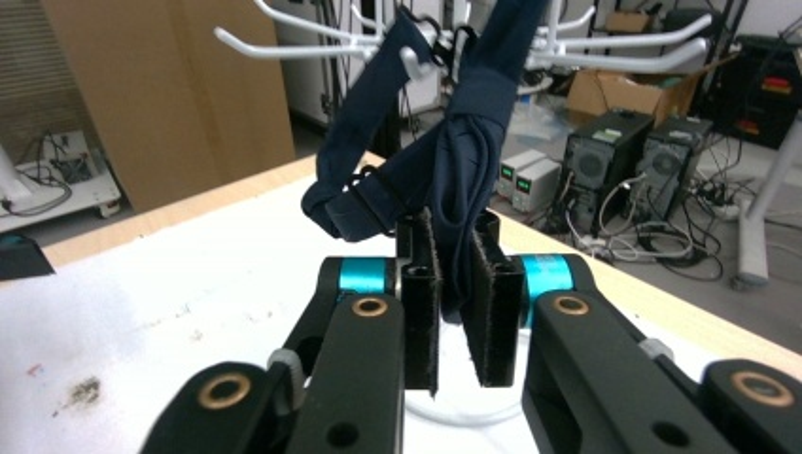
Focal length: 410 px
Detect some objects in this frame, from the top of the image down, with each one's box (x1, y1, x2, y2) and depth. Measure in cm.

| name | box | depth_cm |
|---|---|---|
| brown cardboard panel | [44, 0, 293, 210] | 164.8 |
| cardboard box | [605, 11, 653, 34] | 265.7 |
| black storage case | [704, 36, 802, 149] | 217.8 |
| cardboard box | [567, 61, 726, 125] | 245.7 |
| brown cardboard panel | [567, 70, 609, 115] | 249.8 |
| brown cardboard panel | [602, 76, 666, 115] | 231.3 |
| black speaker | [562, 110, 654, 235] | 139.7 |
| black speaker | [628, 117, 713, 221] | 144.1 |
| white power supply | [496, 149, 547, 199] | 171.7 |
| white power supply | [513, 159, 560, 212] | 166.1 |

